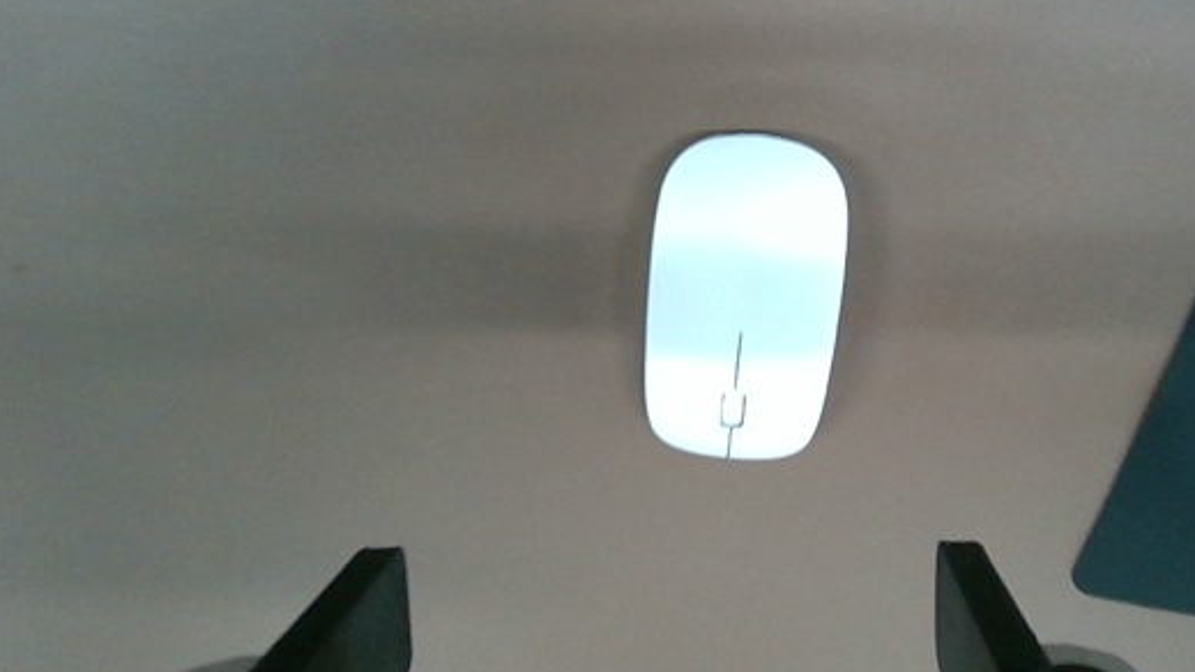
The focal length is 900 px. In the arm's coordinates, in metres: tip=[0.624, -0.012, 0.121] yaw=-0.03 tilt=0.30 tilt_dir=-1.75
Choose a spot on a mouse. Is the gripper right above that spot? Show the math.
Mouse: pixel (747, 330)
Spot straight below the gripper: (715, 281)
Offset right in the picture ≈ 0.010 m
Offset up in the picture ≈ -0.017 m
Picture right, in the arm's axes = (cos(yaw), sin(yaw)) = (cos(-0.03), sin(-0.03)) = (1.000, -0.030)
Picture up, in the arm's axes = (-sin(yaw), cos(yaw)) = (0.030, 1.000)
Move = offset right × picture right + offset up × picture up = 0.010 × (1.000, -0.030) + (-0.017) × (0.030, 1.000) = (0.009, -0.017) m
Target = tip + move = (0.624, -0.012) + (0.009, -0.017) = (0.633, -0.029) m
Length of the move = √(0.009² + (-0.017)²) = 0.019 m
Lined up (within 0.02 m)? 0.019 < 0.02, so yes
